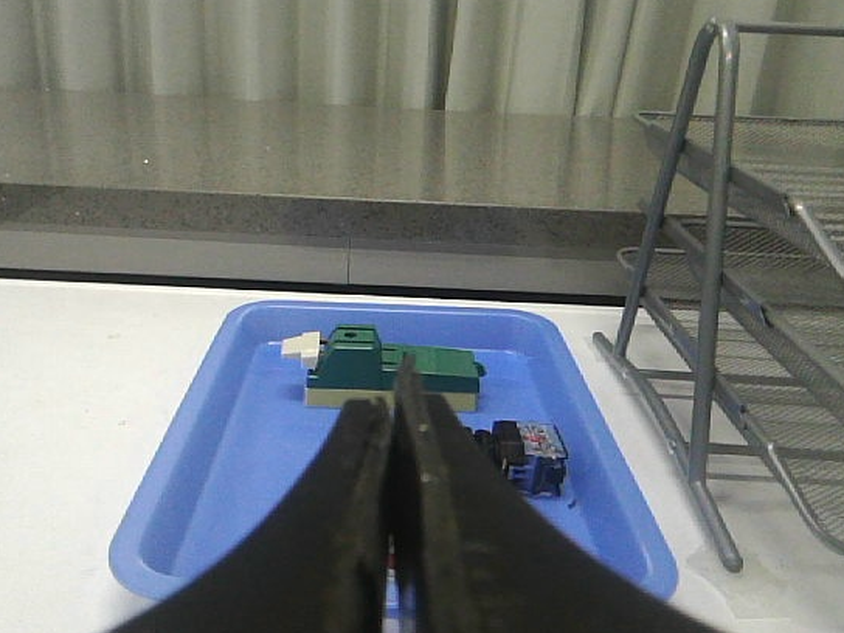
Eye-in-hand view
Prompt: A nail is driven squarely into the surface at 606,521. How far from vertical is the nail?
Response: about 67°

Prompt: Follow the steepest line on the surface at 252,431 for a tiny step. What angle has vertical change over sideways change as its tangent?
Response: about 1°

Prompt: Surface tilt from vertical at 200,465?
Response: about 28°

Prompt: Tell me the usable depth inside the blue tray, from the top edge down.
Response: about 30 millimeters

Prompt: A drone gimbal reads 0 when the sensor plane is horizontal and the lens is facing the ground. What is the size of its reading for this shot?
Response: about 66°

